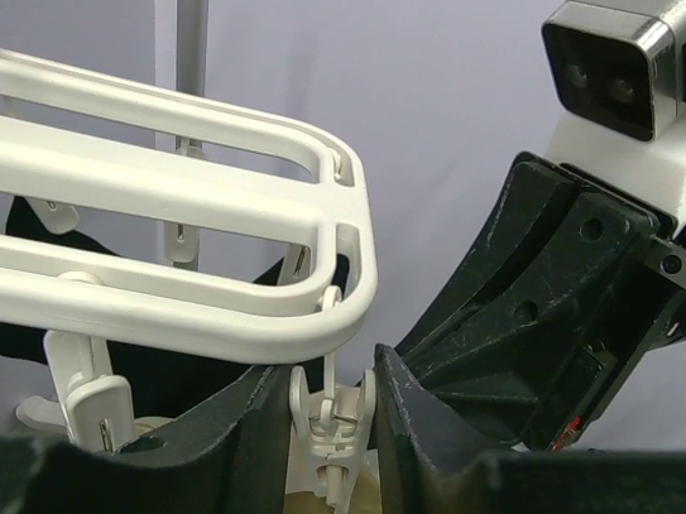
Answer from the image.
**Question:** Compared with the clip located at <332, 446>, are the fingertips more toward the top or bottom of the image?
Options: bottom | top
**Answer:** top

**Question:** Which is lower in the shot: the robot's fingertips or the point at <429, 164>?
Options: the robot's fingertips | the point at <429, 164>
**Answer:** the robot's fingertips

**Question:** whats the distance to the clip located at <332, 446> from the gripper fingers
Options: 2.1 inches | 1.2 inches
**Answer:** 1.2 inches

